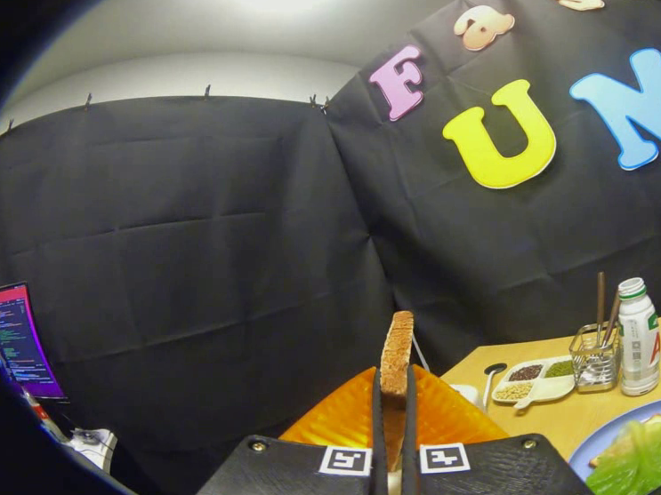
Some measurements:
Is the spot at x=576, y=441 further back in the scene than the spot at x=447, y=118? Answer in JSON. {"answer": false}
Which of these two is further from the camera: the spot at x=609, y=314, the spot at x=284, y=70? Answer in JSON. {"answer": "spot at x=284, y=70"}
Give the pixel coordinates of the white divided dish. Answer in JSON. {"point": [540, 380]}
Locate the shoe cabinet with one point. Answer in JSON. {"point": null}
